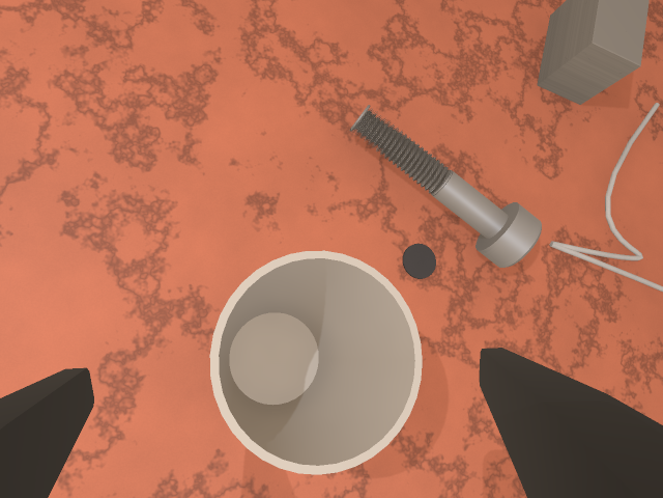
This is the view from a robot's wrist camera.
| camera range to the cup @ (316,362) | 0.296 m |
| camera range to the bolt @ (493,223) | 0.318 m |
| camera range to the coin @ (419,260) | 0.327 m |
